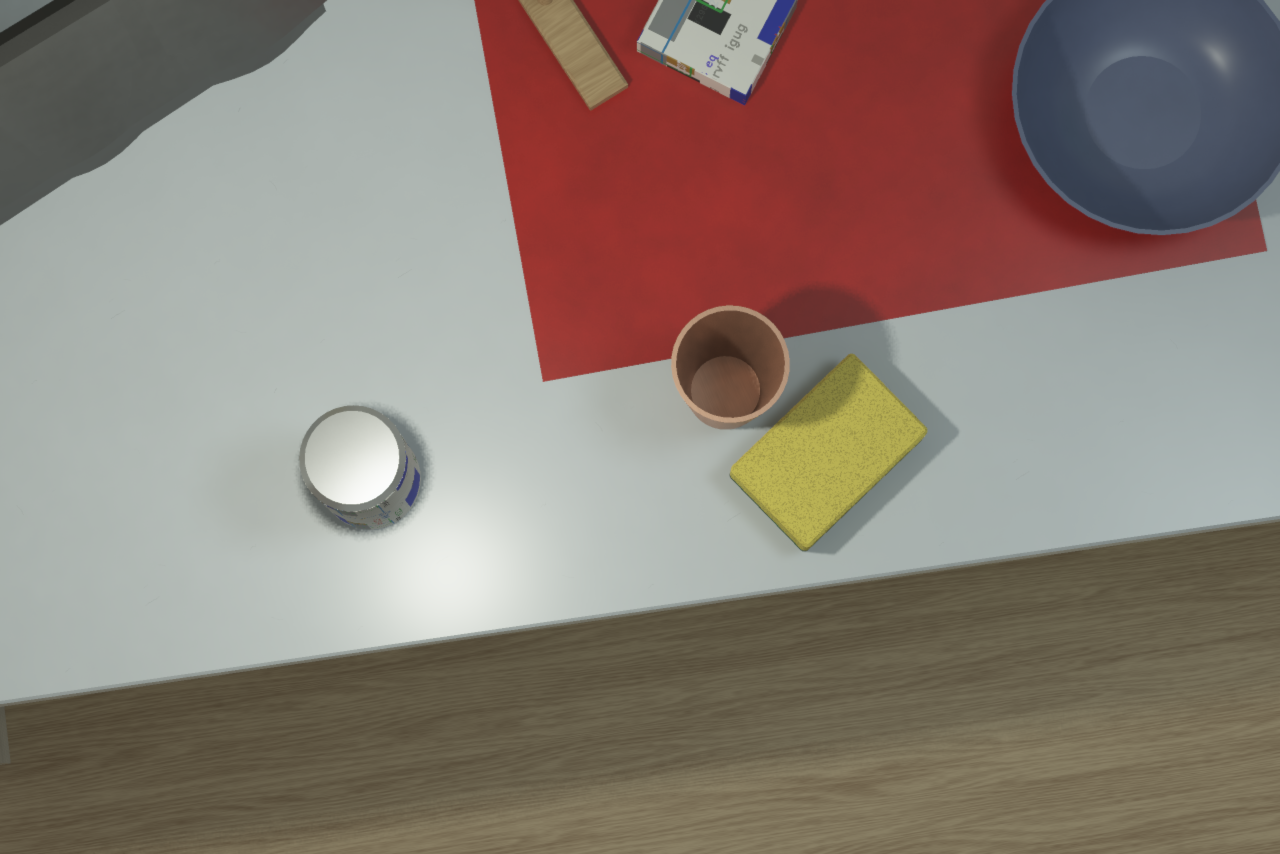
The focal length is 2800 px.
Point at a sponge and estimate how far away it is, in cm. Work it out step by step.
Location: (827, 452)
Opposite edges: (765, 512), (890, 391)
Span in pixels = √((890 - 765)² + (512 - 391)²) = 174 px
Actual span ≈ 11.3 cm
Distance = focal length × actual span / span in pixels = 2800 × 11.3 / 174 = 181.8 cm
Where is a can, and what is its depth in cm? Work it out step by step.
Location: (360, 467)
Opposite edges: (323, 504), (397, 430)
Span in pixels = √((397 - 323)² + (504 - 430)²) = 105 px
Actual span ≈ 6.4 cm
Distance = focal length × actual span / span in pixels = 2800 × 6.4 / 105 = 170.7 cm
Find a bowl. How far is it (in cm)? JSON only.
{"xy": [1152, 108], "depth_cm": 187.0}
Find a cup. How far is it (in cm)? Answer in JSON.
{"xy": [730, 366], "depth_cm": 184.8}
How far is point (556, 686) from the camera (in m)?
2.434
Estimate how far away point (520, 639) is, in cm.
244.0
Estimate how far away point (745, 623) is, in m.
2.441
